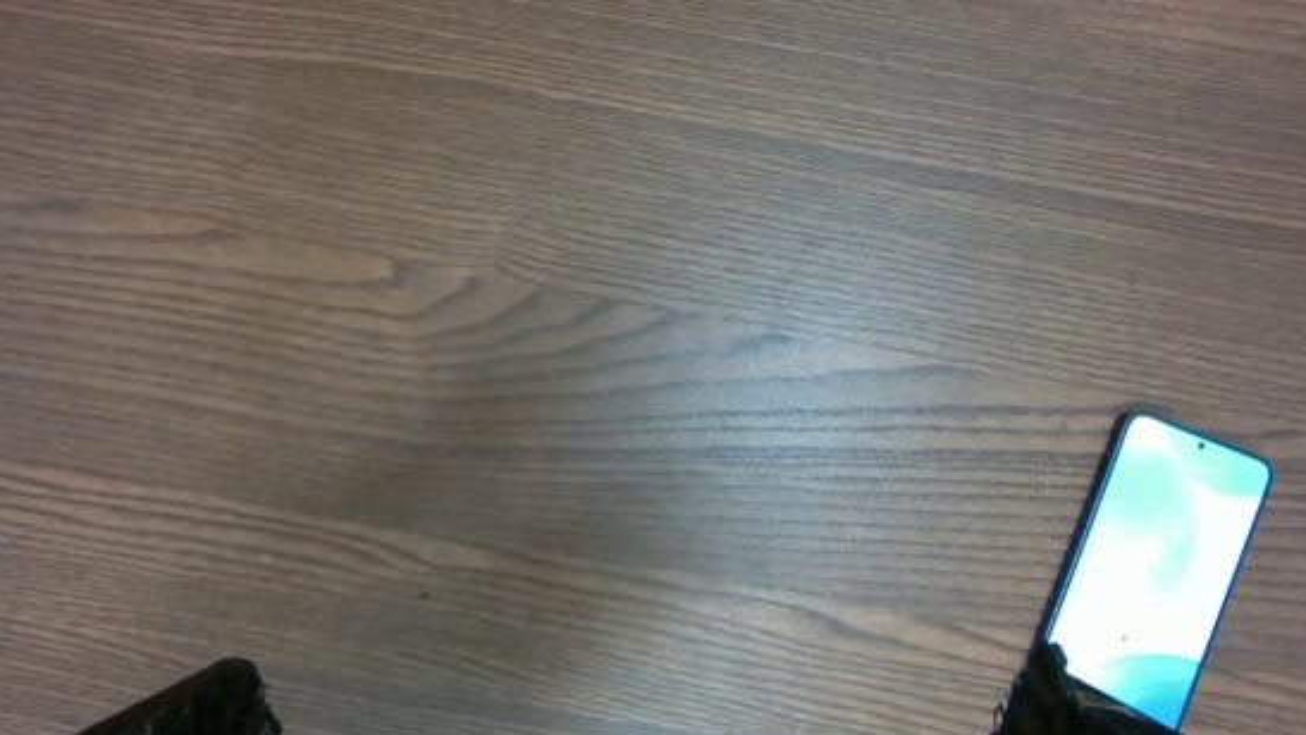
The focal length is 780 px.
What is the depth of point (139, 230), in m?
0.36
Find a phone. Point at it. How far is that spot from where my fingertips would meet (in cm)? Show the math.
Where the fingertips would meet: at (641, 704), depth ≈ 9.5 cm
Phone: at (1175, 509), depth ≈ 36.2 cm
Ahead = object depth - fingertip depth = 36.2 - 9.5 = 26.7 cm
Right of the fingertips ≈ 24.9 cm
Down from the fingertips ≈ 0.3 cm
Total distance = √(ahead² + right² + down²) = √(26.7² + 24.9² + 0.3²) = 36.5 cm
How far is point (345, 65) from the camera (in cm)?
36.0
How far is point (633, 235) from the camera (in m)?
0.36
